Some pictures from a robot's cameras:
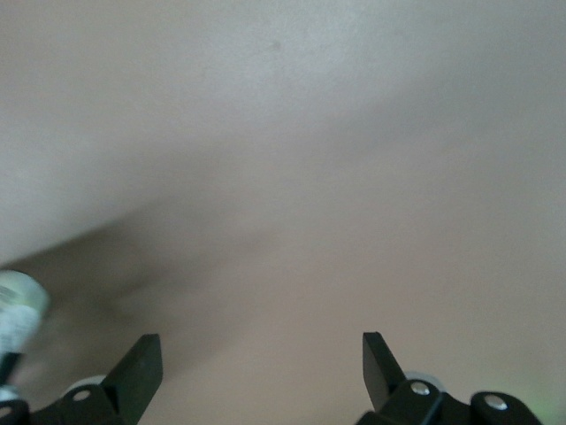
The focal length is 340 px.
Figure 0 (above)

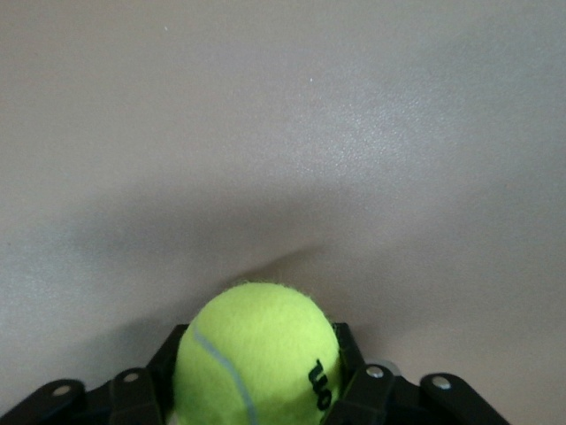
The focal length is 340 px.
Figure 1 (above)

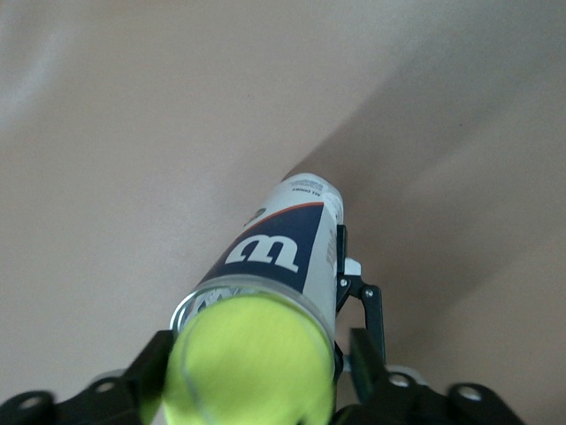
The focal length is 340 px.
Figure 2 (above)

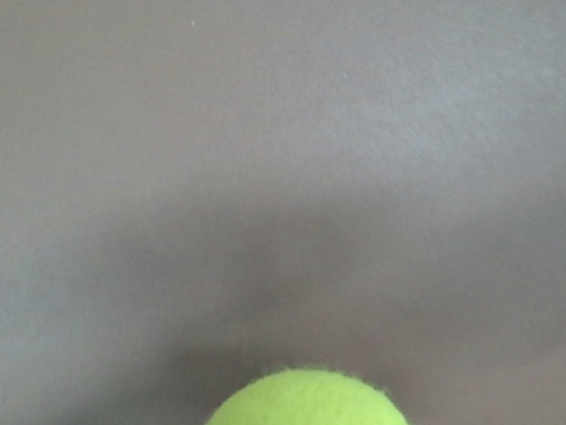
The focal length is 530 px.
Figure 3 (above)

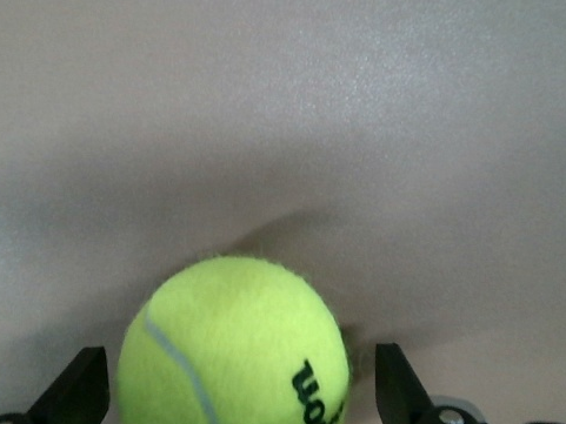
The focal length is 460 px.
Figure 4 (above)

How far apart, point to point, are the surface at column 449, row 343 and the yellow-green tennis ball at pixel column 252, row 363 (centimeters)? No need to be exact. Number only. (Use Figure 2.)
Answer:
33
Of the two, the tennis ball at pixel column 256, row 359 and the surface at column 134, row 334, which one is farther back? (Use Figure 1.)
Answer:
surface at column 134, row 334
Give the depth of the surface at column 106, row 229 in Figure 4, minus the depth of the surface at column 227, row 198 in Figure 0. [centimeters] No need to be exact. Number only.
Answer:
-22
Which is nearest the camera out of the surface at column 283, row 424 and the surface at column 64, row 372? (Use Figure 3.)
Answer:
surface at column 283, row 424
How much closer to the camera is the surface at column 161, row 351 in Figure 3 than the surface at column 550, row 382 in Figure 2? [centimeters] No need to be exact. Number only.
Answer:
11
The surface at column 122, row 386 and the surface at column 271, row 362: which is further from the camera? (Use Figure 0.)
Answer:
surface at column 271, row 362
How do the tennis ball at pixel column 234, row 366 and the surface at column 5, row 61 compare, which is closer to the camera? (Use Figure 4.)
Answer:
tennis ball at pixel column 234, row 366
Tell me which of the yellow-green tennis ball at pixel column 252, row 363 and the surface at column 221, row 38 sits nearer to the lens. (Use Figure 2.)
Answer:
yellow-green tennis ball at pixel column 252, row 363
